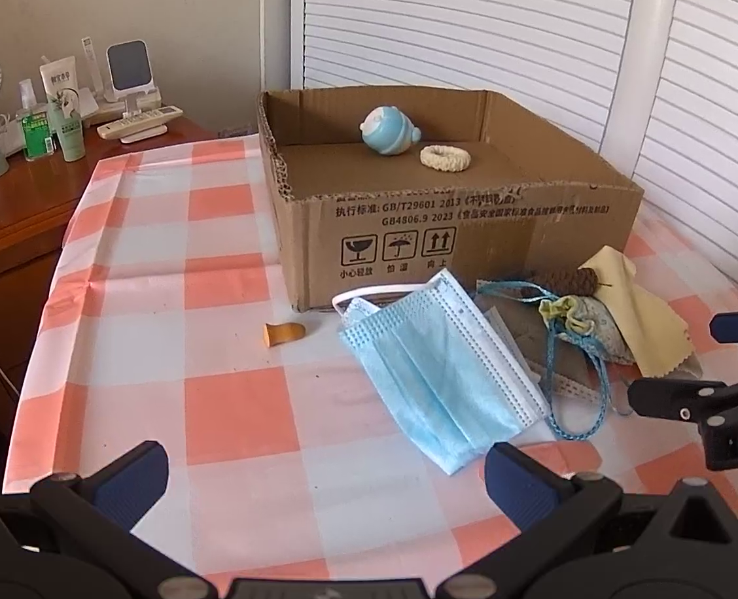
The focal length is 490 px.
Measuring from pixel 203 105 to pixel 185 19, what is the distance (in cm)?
20.6

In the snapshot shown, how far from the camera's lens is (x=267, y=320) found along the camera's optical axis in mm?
289

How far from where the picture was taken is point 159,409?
0.232 metres

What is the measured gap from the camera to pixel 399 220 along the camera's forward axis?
266 millimetres

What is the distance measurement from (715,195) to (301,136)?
462mm

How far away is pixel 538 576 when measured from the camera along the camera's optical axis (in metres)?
0.061

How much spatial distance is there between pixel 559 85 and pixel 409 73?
0.291m

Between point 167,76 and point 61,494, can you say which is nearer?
point 61,494

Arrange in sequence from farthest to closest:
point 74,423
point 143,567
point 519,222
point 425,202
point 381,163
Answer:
1. point 381,163
2. point 519,222
3. point 425,202
4. point 74,423
5. point 143,567

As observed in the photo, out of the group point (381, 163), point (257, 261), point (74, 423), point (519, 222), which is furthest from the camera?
point (381, 163)

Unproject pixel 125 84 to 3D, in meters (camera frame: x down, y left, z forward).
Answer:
(-0.337, 0.362, 0.628)

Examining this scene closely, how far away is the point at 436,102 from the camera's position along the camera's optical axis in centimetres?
48.2

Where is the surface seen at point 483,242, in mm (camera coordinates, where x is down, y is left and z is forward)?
(-35, -71, 293)

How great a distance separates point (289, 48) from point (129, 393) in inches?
38.97

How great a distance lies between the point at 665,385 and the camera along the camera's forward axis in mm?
184

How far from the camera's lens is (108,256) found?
32.2 centimetres

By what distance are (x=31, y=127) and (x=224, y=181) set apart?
424 millimetres

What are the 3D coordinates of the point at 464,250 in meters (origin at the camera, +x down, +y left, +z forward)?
(-0.030, -0.058, 0.293)

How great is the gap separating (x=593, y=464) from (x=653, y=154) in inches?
16.94

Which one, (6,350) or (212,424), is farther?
(6,350)

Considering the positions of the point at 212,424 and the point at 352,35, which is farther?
the point at 352,35

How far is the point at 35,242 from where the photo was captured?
48.6cm

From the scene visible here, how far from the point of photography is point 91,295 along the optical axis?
0.939 ft
